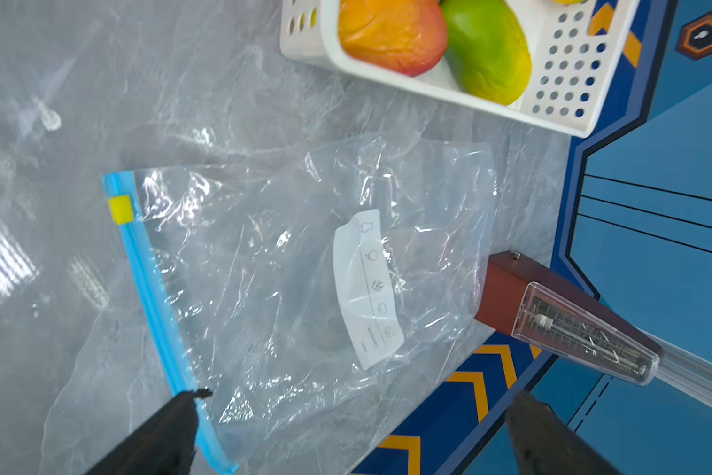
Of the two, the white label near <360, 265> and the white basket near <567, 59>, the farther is the white basket.
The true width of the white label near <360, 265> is 5.3 cm.
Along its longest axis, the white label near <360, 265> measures 13.4 cm.
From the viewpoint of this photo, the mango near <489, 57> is 26.0 cm away.
